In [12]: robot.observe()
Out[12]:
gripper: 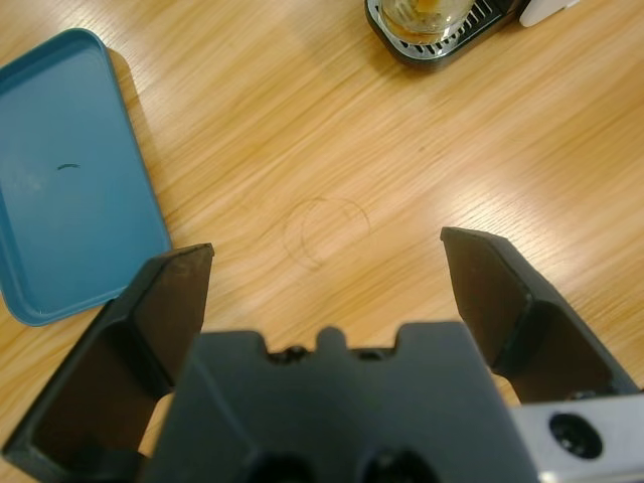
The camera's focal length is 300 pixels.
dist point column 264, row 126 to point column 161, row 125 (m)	0.089
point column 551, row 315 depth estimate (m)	0.071
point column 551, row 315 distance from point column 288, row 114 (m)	0.232
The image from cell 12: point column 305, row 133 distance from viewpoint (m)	0.241
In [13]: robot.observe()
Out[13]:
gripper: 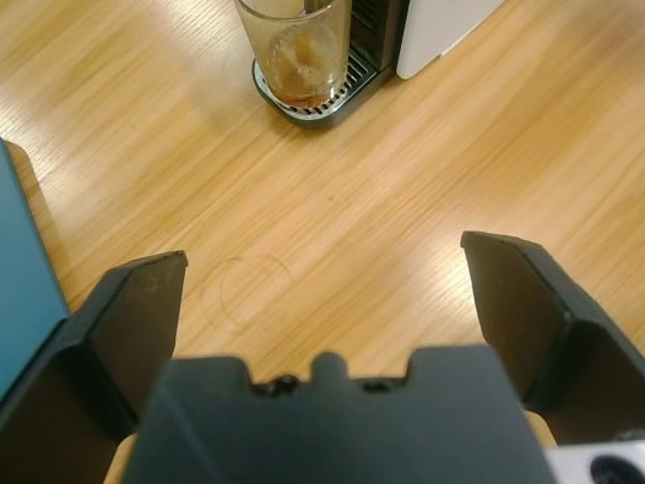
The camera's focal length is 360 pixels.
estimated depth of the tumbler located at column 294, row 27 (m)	0.211
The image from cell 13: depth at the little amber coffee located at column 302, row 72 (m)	0.248
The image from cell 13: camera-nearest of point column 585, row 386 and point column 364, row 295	point column 585, row 386
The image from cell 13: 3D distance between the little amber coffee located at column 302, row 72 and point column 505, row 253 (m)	0.198
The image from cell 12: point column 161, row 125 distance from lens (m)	0.252
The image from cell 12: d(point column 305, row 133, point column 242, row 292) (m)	0.141
